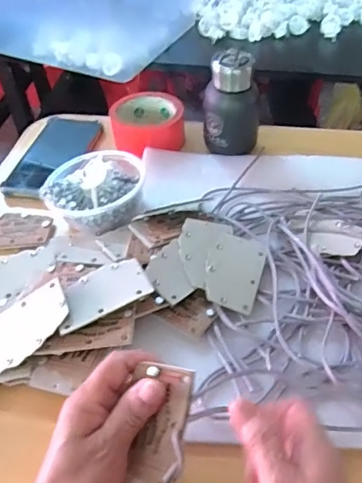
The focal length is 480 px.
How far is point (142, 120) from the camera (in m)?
0.63
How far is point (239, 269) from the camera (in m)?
0.47
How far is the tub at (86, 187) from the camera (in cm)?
53.3
